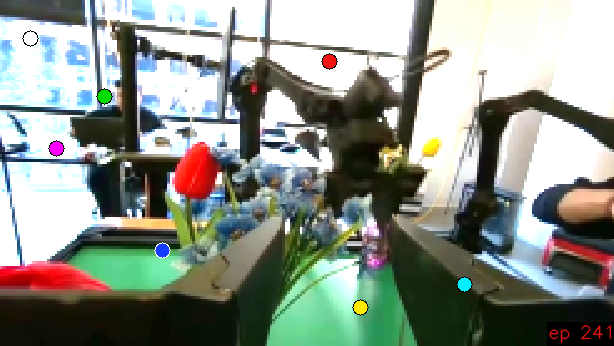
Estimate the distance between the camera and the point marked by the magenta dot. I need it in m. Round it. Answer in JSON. {"result_m": 1.9}
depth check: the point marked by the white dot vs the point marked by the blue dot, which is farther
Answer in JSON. {"result": "point marked by the white dot"}
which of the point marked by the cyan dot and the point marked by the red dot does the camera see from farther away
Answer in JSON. {"result": "point marked by the red dot"}
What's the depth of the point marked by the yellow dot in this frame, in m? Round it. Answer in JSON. {"result_m": 0.6}
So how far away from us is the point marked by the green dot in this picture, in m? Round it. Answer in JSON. {"result_m": 3.1}
